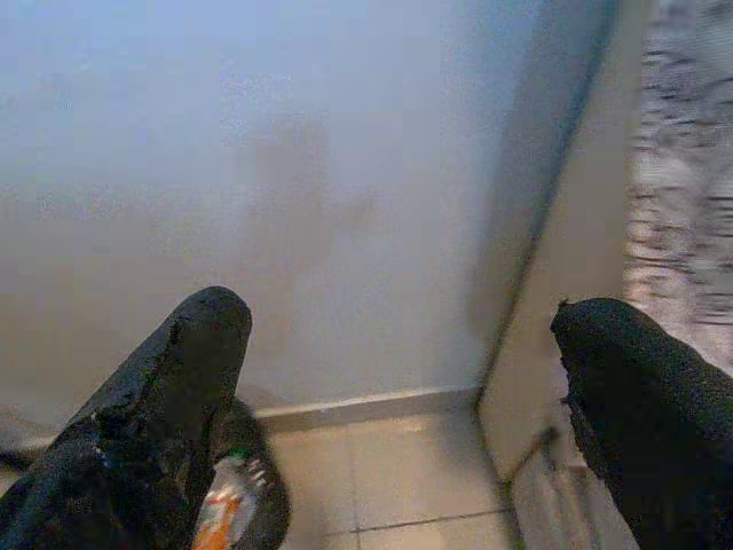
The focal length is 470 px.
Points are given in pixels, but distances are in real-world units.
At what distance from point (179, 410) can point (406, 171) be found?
38.0cm

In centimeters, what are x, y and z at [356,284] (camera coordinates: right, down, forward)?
(-1.2, 1.7, 54.6)

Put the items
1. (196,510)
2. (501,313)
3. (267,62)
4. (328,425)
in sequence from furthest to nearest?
(328,425) > (501,313) > (267,62) > (196,510)

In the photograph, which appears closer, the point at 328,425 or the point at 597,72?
the point at 597,72

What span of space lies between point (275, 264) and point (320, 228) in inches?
2.83

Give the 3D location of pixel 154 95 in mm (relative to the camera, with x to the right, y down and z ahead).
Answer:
(-162, -132, 350)

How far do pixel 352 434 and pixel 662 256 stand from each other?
2.346 ft

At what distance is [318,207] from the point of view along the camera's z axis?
0.452 metres

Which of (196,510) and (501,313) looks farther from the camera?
(501,313)

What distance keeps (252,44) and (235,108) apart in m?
0.055

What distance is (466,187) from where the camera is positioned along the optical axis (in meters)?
0.447

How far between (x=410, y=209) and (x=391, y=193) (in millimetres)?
30

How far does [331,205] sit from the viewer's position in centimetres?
45.2

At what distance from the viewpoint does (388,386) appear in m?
0.780

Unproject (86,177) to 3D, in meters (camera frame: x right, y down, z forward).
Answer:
(-0.245, -0.081, 0.403)

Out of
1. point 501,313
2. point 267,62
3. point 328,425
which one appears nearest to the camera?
point 267,62

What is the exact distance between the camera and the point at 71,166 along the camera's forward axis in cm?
39.3

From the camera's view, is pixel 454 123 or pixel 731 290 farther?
pixel 454 123

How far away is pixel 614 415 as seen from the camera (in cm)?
8.1

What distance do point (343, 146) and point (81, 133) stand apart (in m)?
0.210

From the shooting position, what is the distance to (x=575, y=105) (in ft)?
1.258

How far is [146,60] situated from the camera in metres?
0.328

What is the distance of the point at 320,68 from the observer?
0.343 m
